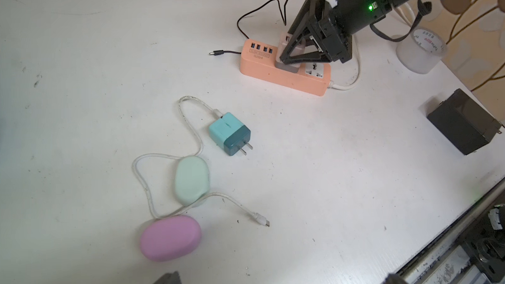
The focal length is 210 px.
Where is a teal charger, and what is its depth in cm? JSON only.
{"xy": [229, 132], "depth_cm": 28.4}
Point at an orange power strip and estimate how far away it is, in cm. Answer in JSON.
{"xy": [310, 80], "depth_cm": 35.9}
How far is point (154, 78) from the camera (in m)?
0.33
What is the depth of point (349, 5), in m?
0.26
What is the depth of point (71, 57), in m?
0.31
